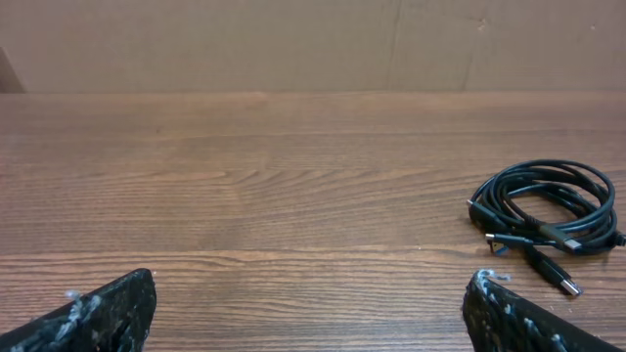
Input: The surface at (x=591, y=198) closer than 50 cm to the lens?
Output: Yes.
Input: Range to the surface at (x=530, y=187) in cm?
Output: Roughly 34.5 cm.
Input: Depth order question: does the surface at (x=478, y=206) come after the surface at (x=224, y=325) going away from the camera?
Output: Yes.
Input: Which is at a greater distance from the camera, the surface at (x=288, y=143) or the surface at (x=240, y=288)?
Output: The surface at (x=288, y=143) is further away.
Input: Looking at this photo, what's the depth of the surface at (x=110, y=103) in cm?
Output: Close to 54.1 cm.
